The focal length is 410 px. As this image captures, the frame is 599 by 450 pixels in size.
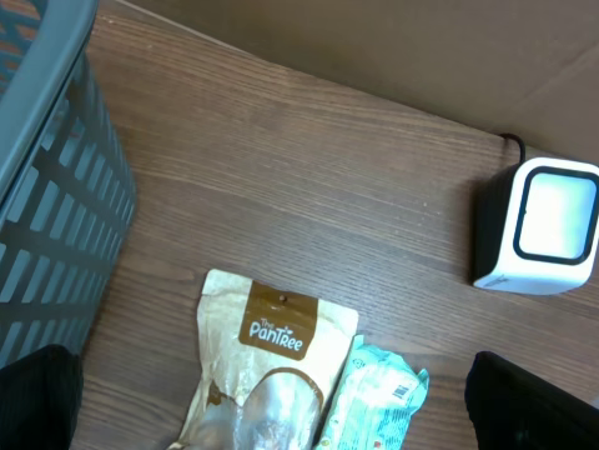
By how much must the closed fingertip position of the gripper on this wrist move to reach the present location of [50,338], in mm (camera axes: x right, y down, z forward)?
(-162, 43, 168)

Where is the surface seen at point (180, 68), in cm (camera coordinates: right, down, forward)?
(-13.6, -17.9, 45.3)

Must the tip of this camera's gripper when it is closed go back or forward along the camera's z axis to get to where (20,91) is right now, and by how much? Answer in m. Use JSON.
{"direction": "forward", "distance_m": 0.054}

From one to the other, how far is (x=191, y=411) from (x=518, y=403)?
1.143 feet

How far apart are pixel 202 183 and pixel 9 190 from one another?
0.277m

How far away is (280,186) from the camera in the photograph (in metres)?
0.435

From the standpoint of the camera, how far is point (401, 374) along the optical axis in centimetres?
38.6

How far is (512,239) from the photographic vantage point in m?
0.379

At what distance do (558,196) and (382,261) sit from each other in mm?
168

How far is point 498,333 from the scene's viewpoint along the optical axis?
1.407 feet

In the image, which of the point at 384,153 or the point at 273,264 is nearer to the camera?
the point at 273,264

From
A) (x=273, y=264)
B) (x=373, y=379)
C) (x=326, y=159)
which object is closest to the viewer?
(x=373, y=379)

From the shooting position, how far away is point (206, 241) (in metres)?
0.412

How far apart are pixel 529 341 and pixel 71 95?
461 millimetres

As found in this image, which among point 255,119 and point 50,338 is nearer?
point 50,338

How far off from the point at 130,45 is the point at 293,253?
0.992 ft

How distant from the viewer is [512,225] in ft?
1.242

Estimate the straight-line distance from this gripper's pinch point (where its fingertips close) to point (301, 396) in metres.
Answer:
0.302

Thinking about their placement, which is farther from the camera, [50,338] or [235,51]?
[235,51]

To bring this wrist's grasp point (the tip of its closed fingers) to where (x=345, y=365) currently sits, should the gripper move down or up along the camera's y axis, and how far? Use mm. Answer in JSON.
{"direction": "down", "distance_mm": 98}

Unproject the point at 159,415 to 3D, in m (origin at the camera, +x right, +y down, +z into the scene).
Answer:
(-0.132, 0.178, 0.369)

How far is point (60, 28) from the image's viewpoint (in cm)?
15.6

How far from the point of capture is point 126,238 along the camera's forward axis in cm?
40.2

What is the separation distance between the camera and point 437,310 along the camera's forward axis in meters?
0.426

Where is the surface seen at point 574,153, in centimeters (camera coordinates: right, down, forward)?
(30.8, -8.1, 47.5)

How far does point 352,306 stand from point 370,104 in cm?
22.9

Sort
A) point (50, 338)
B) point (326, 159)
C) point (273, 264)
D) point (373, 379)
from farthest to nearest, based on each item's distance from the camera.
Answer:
1. point (326, 159)
2. point (273, 264)
3. point (373, 379)
4. point (50, 338)
